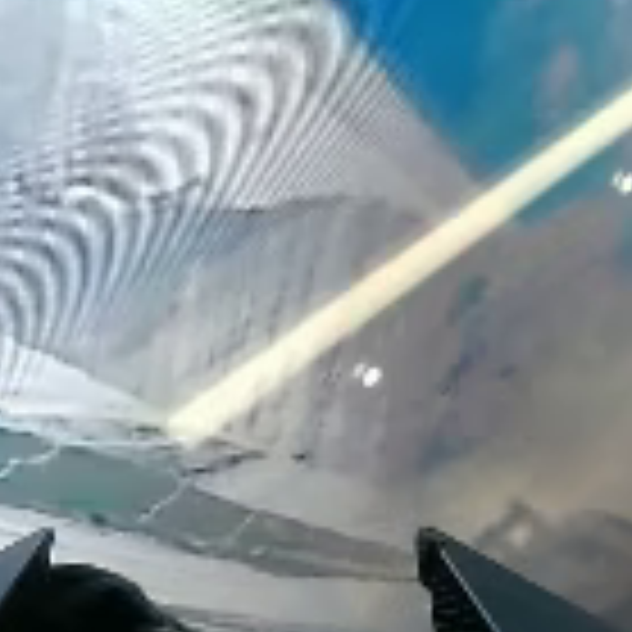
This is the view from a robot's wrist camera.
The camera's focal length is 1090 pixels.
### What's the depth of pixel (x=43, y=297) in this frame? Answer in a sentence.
Along the camera's viewing axis, pixel (x=43, y=297) is 188 mm out.

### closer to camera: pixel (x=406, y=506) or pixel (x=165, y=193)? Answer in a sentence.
Pixel (x=406, y=506) and pixel (x=165, y=193) differ in depth, and the closer of them is pixel (x=165, y=193).

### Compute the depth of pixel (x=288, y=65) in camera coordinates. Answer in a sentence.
The camera depth at pixel (x=288, y=65) is 200 mm.

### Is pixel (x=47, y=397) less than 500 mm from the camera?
yes

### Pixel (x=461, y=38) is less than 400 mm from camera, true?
yes

